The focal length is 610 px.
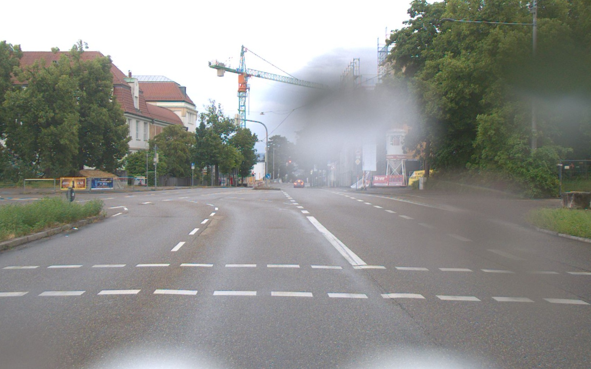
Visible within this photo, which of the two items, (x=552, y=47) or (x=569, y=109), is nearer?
(x=552, y=47)

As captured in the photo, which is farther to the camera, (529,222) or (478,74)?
(478,74)

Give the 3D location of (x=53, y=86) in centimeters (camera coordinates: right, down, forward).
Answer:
(-1984, -768, 4903)

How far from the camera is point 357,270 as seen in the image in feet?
31.2

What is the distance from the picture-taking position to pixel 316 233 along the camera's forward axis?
581 inches

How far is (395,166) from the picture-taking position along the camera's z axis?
71701mm

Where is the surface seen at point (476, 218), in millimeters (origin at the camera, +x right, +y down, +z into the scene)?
(6188, 1095, 20939)

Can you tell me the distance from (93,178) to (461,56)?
28.1 meters

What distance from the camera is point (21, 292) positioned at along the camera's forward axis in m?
7.52

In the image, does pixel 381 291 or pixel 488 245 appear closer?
pixel 381 291

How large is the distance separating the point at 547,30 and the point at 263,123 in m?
25.0

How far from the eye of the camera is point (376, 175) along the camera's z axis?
2825 inches

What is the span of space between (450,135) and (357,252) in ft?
106

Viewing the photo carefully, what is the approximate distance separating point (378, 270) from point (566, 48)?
110ft

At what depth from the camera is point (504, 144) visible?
35302 mm

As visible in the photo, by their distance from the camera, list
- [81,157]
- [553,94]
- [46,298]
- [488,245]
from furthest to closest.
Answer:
[81,157] > [553,94] > [488,245] > [46,298]

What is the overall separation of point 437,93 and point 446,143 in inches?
133

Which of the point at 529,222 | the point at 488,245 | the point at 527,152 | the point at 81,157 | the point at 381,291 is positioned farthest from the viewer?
the point at 81,157

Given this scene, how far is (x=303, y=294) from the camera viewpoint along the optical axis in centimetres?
747

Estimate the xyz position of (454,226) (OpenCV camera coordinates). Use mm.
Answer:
(4596, 1164, 17743)

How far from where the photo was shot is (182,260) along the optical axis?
1025cm

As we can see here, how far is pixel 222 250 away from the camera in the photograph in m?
11.5

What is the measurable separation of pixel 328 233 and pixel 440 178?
33.7m
